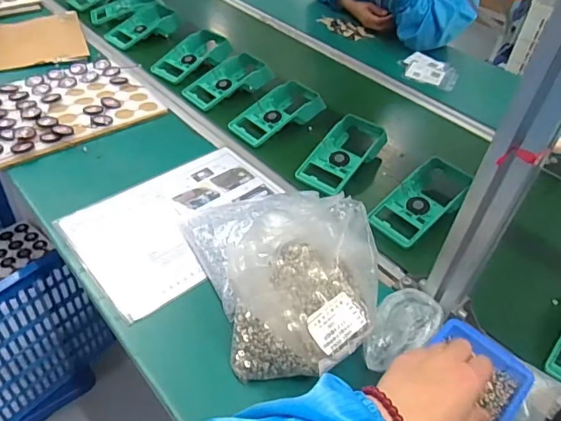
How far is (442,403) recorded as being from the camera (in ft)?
1.22

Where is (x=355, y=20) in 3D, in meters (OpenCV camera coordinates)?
(0.209, -0.528, 1.270)

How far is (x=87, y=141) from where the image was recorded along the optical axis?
2.524ft

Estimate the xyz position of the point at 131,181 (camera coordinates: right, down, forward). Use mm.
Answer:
(-247, -48, 752)

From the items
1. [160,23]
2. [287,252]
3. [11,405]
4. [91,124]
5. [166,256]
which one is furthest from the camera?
[160,23]

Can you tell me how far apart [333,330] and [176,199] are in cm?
34.1

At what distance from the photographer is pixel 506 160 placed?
15.78 inches

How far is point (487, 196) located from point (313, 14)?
1.11m

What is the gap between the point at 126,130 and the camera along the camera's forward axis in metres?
0.80

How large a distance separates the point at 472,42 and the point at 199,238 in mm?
874

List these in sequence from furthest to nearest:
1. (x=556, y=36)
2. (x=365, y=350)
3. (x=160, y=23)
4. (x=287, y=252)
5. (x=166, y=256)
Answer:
1. (x=160, y=23)
2. (x=166, y=256)
3. (x=287, y=252)
4. (x=365, y=350)
5. (x=556, y=36)

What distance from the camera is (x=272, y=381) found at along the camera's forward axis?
1.603 feet

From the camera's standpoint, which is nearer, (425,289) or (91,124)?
(425,289)

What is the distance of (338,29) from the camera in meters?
1.21

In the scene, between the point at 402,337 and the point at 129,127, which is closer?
the point at 402,337

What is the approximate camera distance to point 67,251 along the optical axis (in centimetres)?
60.6

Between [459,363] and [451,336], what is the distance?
11.1cm

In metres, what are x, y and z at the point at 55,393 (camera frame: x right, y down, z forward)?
(-0.523, 0.425, 1.060)

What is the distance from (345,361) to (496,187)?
23.8 centimetres

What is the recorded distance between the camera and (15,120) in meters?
0.78

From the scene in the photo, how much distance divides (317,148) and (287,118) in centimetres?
10.4

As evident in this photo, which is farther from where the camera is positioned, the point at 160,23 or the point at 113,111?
the point at 160,23

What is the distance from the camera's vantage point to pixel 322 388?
35.4cm
